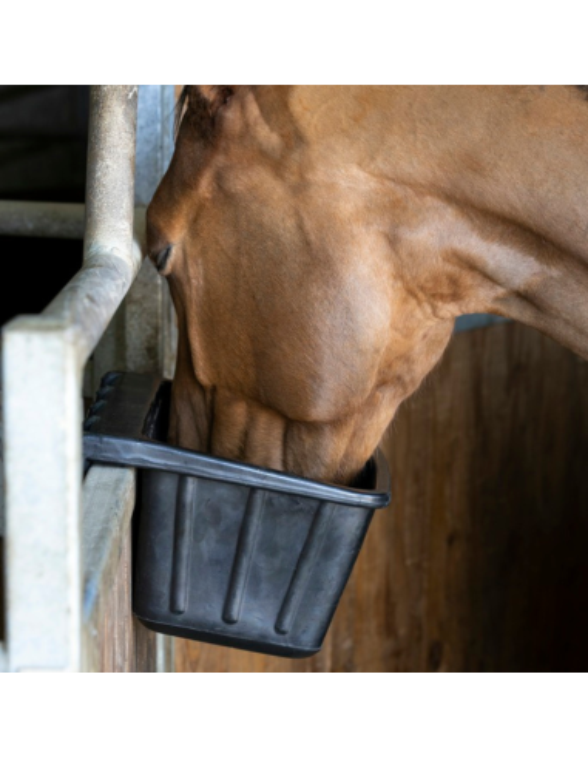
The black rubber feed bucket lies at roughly 1.35 metres from the camera.
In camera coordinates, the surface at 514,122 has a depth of 1.39 metres.
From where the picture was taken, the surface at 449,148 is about 1.41 metres away.
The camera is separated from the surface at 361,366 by 1.52 metres.
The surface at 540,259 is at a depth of 1.46 metres.
